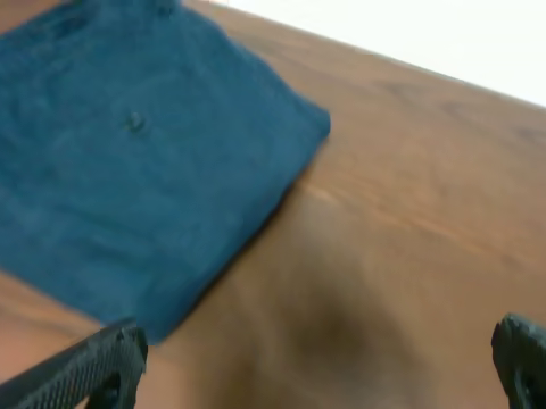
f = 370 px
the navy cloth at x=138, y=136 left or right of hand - left
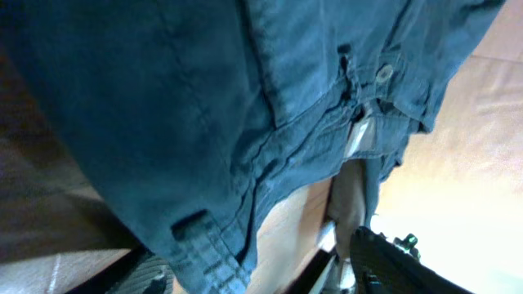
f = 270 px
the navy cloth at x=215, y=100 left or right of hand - left
